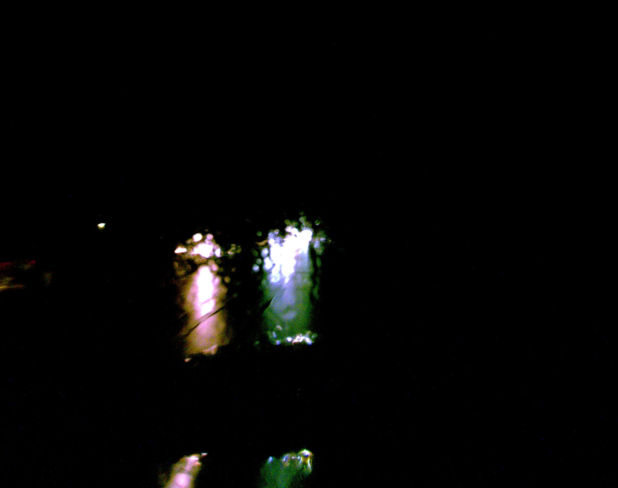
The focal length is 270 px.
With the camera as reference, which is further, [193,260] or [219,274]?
[193,260]

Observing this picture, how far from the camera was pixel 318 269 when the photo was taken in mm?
12414

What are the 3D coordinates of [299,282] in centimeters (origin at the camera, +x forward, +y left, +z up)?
(909, 34, -127)

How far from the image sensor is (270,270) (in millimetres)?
12171

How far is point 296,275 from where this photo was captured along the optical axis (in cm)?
1045

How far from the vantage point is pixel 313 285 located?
328 inches

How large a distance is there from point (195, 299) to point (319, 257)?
13.4 metres

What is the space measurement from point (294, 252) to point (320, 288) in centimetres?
1737

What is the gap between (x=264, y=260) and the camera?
17383 mm

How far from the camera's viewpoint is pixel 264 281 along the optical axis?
9.21 meters

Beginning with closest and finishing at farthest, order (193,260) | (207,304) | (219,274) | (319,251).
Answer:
(207,304) → (219,274) → (193,260) → (319,251)

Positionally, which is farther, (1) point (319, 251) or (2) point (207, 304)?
(1) point (319, 251)

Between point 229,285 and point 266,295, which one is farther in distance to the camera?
point 229,285

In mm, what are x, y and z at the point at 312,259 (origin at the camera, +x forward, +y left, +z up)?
(17869, -209, -1008)

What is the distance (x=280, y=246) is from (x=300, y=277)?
18764 millimetres

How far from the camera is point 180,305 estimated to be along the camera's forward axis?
6.10 m

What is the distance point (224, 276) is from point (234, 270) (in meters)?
1.60

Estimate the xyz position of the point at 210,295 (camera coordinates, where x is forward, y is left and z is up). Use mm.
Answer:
(7294, 2635, -1344)

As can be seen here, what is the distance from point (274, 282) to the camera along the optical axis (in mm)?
8851

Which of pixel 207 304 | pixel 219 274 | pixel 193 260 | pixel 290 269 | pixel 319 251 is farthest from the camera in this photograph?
pixel 319 251

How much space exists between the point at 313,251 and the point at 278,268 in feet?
49.2

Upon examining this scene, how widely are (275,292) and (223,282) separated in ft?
8.34

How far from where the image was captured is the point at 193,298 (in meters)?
6.94
